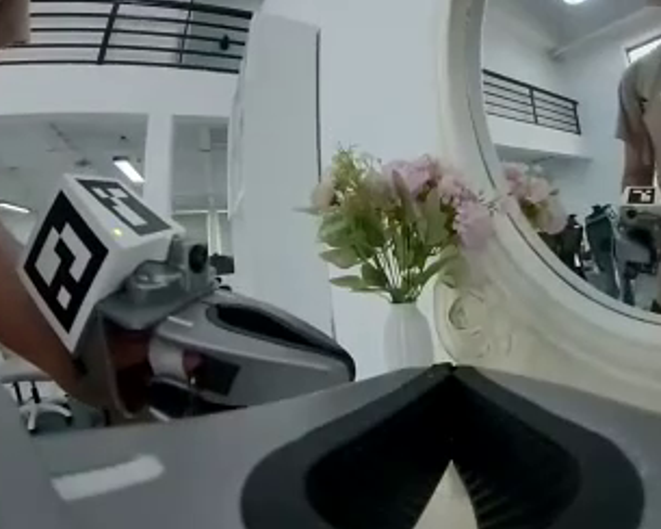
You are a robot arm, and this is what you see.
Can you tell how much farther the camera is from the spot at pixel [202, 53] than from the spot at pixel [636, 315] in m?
approx. 3.035 meters

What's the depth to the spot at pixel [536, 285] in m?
approx. 0.282 meters

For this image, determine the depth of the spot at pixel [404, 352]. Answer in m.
approx. 0.381 meters

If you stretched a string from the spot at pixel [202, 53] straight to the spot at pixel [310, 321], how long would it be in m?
approx. 3.474 meters

